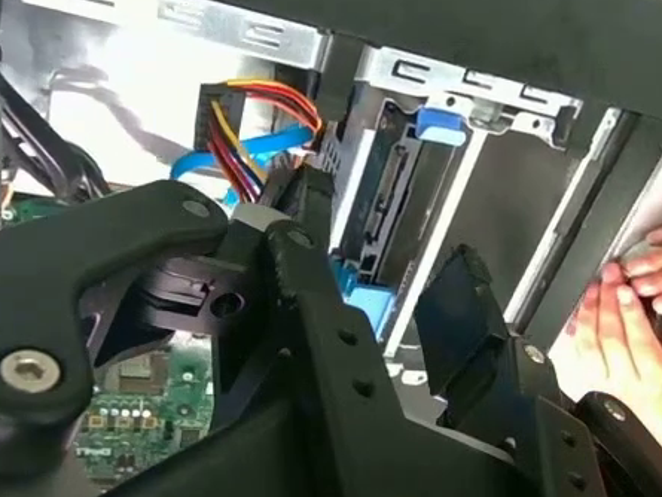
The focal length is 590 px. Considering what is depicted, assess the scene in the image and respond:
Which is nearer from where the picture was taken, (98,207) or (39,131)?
(98,207)

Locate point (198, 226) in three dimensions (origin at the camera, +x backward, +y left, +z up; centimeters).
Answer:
(-10.4, 2.3, 0.4)

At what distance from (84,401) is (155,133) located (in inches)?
11.91

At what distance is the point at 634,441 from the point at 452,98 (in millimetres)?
133

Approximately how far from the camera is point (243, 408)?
0.323 ft

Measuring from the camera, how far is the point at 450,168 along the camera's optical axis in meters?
0.23

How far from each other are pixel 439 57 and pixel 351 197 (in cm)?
6.6

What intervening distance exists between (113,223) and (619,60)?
17.1 centimetres

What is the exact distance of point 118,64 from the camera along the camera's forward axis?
32.2 cm

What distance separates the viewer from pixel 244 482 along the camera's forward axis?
66 millimetres

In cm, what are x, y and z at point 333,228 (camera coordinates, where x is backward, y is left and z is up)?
(-23.3, -0.1, 0.8)

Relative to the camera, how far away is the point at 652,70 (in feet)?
0.64

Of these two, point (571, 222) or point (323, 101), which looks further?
point (571, 222)

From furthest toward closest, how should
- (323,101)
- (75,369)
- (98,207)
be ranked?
(323,101) > (98,207) > (75,369)

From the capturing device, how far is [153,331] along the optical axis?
104 millimetres

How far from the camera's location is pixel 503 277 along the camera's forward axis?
0.28 metres

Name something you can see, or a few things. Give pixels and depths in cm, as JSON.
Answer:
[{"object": "disk", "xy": [390, 209], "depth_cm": 22.6}]

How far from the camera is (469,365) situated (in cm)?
13.0
